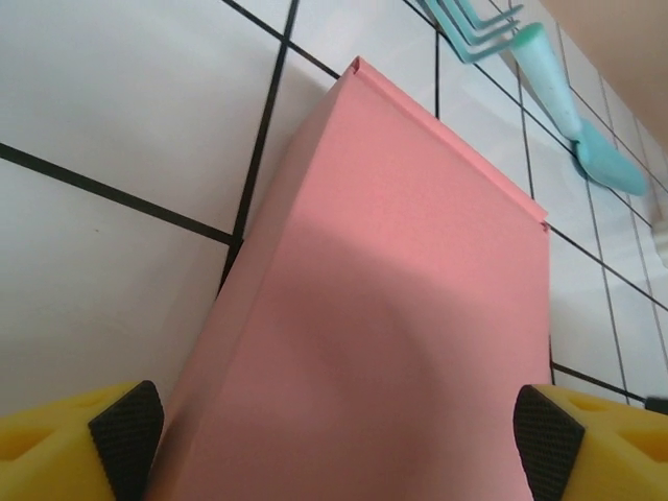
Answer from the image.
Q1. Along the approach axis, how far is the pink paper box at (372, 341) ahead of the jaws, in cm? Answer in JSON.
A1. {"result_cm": 2.4}

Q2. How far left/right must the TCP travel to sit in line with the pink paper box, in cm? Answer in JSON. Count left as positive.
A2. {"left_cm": -1.0}

